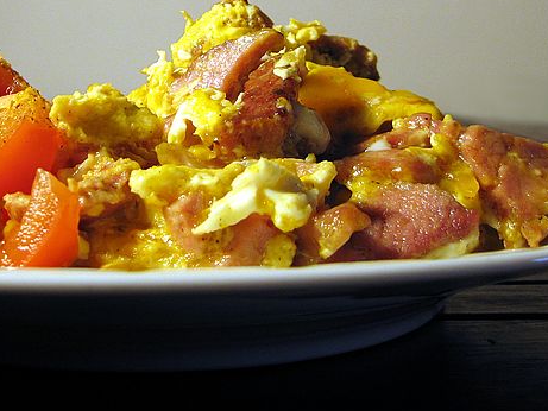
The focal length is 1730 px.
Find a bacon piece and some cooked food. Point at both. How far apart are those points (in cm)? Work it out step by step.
Bacon piece: at (410, 223), depth ≈ 38.7 cm
Cooked food: at (150, 162), depth ≈ 41.6 cm
Difference across the image ≈ 6.0 cm
Depth difference = 41.6 - 38.7 = 2.9 cm
Straight-line distance = √(difference across the image² + depth difference²) = √(6.0² + 2.9²) = 6.7 cm
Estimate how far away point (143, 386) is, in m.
0.360
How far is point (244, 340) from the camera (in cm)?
36.3
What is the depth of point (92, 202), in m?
0.380
